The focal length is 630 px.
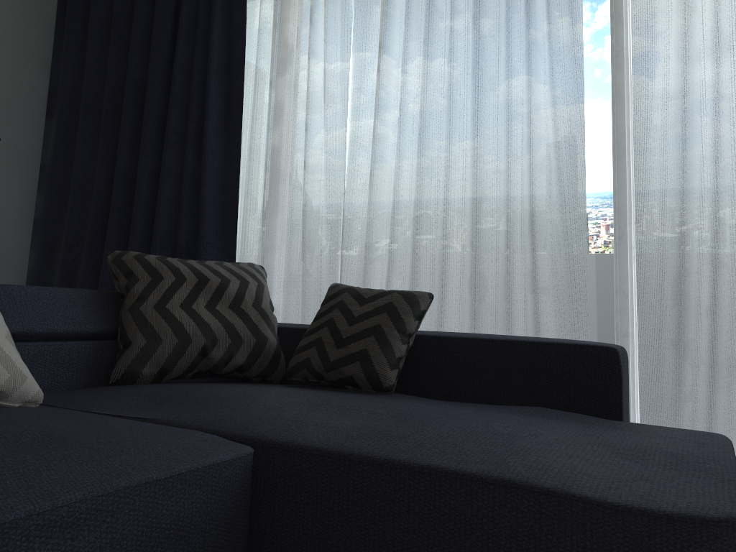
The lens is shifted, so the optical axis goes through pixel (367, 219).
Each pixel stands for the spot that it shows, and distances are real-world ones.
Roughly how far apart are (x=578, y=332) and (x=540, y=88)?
1021mm

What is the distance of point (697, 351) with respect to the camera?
7.35ft

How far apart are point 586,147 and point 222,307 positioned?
161 cm

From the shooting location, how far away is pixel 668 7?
2475mm

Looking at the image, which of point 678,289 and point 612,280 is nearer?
point 678,289

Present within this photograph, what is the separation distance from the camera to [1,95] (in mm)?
3832

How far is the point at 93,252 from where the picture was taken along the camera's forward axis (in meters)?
3.68

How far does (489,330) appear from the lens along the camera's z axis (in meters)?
2.64

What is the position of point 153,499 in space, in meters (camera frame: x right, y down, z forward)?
(-0.34, 0.44, 1.01)

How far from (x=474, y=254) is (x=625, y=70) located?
38.4 inches

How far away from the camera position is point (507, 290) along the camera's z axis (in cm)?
260

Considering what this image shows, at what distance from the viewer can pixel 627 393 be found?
184 centimetres

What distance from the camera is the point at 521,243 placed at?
2641mm

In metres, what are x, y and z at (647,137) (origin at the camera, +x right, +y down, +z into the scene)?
(1.05, -0.31, 2.39)

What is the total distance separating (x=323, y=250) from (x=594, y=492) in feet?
7.11

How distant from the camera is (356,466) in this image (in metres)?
1.19

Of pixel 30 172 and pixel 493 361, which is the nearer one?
pixel 493 361

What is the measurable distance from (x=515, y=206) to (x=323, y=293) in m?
1.00

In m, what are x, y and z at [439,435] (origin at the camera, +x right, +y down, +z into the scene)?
(0.15, 0.44, 1.30)

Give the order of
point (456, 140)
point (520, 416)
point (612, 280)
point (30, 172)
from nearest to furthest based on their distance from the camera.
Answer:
point (520, 416) → point (612, 280) → point (456, 140) → point (30, 172)

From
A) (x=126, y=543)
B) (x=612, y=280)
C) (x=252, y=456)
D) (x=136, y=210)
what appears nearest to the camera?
(x=126, y=543)

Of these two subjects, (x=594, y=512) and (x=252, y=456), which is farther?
(x=252, y=456)

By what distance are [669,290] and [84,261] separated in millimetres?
3065
